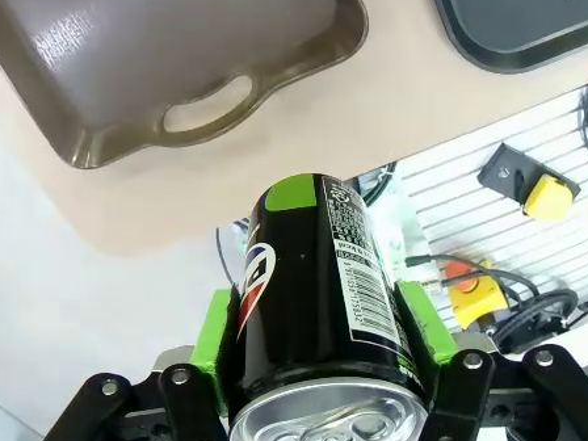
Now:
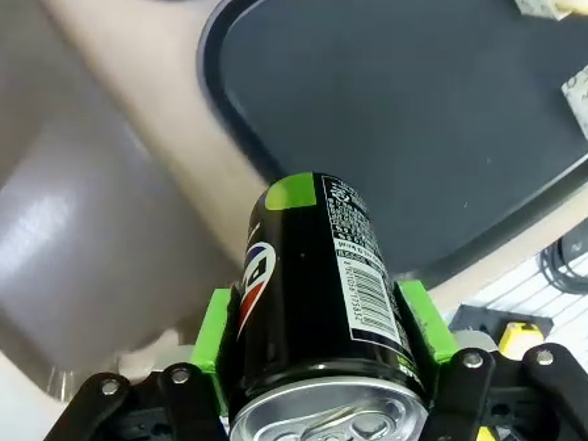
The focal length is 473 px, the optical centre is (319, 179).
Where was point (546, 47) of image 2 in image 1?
out of view
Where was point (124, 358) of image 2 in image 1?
[169, 111]
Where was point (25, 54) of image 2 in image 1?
out of view
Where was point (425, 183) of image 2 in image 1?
out of view
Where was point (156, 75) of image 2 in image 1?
out of view
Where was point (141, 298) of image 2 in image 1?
[214, 31]
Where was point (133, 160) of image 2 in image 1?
out of view
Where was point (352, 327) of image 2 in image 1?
on the gripper
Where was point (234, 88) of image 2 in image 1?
out of view
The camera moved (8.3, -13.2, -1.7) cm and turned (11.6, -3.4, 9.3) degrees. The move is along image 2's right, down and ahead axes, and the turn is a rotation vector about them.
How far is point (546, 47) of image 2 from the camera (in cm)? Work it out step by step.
In image 1: out of view, so can't triangulate
Depth by eye ≈ 31.4 cm
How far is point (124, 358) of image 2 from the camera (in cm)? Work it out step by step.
In image 1: (169, 111)
Lens distortion: too large to triangulate
Depth by eye ≈ 40.8 cm
